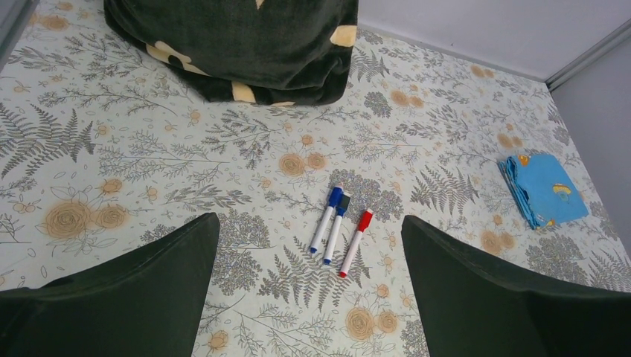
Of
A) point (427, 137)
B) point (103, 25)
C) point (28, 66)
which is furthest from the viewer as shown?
point (427, 137)

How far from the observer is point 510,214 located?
59.4 cm

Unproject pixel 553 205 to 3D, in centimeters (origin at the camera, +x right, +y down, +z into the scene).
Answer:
(46.7, 4.7, 62.4)

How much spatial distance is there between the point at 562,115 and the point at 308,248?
0.862m

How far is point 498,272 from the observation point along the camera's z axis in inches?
3.30

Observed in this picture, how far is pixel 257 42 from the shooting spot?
15.53 inches

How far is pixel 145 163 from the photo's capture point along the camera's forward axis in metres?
0.406

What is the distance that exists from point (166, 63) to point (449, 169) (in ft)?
1.675

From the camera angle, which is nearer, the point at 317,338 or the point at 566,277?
the point at 317,338

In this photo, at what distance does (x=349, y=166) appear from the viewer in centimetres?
51.5

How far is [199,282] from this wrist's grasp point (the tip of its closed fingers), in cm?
5.4

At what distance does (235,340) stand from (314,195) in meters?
0.213

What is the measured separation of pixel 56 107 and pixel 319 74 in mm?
355

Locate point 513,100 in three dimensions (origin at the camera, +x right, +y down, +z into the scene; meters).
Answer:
(0.481, -0.199, 0.775)

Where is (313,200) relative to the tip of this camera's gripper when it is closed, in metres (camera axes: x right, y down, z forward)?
(-0.003, 0.008, 0.316)

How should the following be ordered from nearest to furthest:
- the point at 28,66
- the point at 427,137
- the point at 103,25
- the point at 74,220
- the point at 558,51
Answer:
the point at 74,220, the point at 28,66, the point at 103,25, the point at 427,137, the point at 558,51

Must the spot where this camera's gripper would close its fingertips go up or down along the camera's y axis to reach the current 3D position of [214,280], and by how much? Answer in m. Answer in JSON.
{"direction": "down", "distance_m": 0.097}

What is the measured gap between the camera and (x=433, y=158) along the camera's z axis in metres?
0.589

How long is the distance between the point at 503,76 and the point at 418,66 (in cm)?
27.3

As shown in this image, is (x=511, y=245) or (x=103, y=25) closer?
(x=103, y=25)

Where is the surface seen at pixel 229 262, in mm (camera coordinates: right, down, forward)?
(-106, 98, 388)

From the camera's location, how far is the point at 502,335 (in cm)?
7.1

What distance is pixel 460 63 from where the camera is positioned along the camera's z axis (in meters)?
0.768

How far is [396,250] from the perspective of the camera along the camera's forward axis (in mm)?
476

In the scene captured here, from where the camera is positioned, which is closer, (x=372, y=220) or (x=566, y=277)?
(x=372, y=220)

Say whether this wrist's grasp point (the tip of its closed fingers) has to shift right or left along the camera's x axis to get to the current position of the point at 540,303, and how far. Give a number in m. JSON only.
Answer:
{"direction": "right", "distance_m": 0.044}

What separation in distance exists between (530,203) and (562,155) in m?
0.243
